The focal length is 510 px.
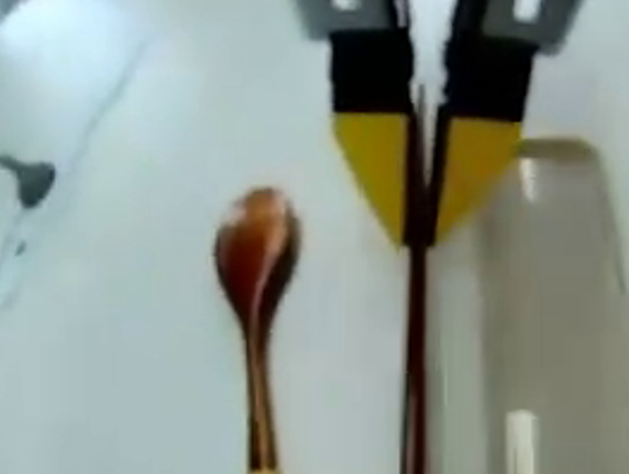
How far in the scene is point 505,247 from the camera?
0.182 meters

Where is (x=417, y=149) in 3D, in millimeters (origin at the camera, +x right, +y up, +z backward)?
(28, 25, -137)

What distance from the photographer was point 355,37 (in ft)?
0.397

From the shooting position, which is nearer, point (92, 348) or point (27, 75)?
point (92, 348)

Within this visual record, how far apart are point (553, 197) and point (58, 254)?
270mm

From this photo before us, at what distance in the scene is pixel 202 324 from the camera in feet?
0.693

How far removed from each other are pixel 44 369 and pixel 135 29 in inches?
12.93

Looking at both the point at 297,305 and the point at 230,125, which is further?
the point at 230,125

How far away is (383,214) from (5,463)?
0.235 m

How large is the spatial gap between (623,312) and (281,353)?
13.0 cm

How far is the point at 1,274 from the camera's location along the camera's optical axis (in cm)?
29.7

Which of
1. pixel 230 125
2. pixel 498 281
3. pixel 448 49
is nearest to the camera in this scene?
pixel 448 49

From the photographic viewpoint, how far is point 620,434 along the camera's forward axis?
0.130 metres

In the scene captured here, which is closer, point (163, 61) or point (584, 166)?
point (584, 166)

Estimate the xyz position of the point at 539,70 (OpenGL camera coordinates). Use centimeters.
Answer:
(11.1, 9.1, -23.2)

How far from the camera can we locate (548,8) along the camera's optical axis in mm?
110

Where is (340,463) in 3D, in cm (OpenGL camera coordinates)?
(0.7, -7.6, -15.9)

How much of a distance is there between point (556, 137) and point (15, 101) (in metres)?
0.522

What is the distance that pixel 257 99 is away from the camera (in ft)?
0.941

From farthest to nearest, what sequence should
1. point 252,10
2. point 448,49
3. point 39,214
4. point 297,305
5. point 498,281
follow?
point 252,10, point 39,214, point 297,305, point 498,281, point 448,49

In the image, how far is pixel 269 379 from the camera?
18.6cm

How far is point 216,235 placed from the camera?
8.72 inches

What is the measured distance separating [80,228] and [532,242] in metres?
0.249
